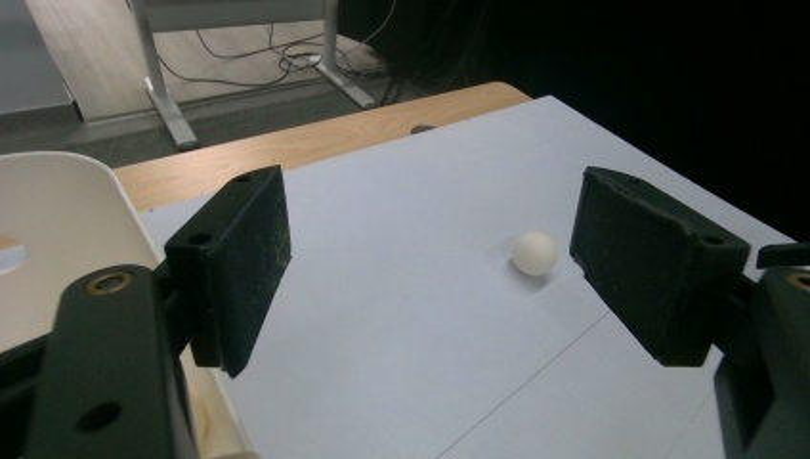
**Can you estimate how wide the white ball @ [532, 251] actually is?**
3.8 cm.

